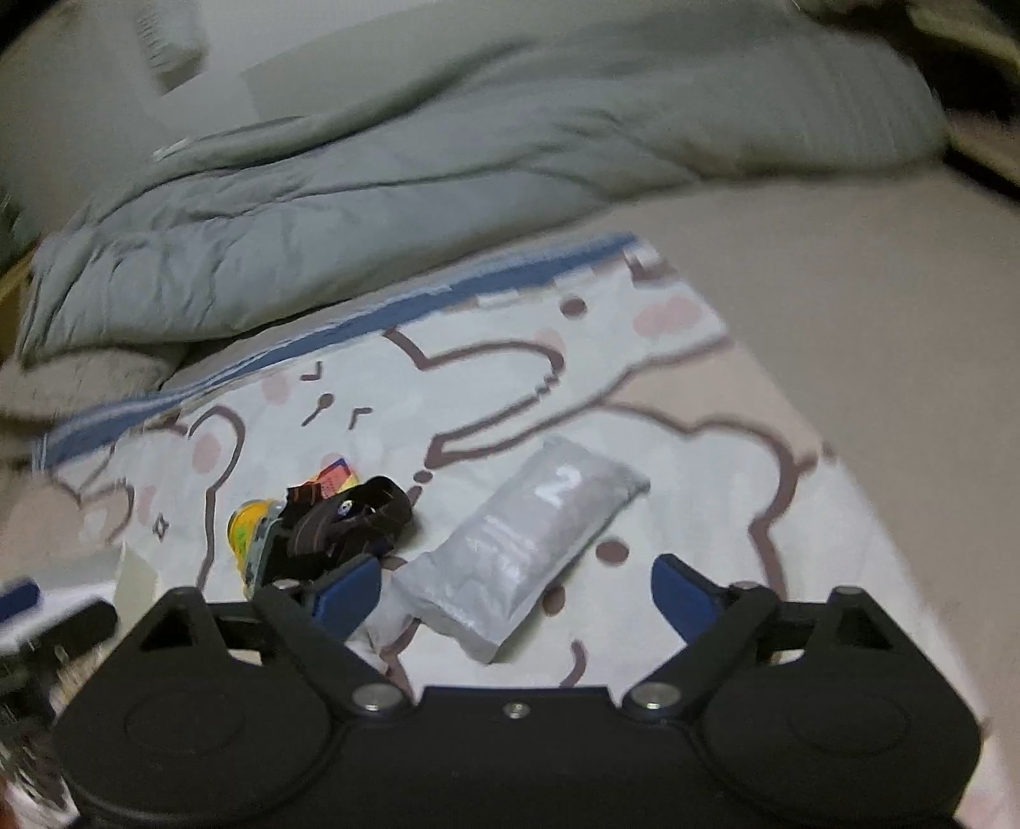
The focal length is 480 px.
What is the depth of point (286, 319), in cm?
60.2
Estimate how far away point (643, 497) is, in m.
0.288
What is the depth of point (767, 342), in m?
0.370
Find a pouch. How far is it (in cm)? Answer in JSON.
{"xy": [528, 541], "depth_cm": 26.1}
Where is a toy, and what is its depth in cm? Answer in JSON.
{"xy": [251, 532], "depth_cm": 27.0}
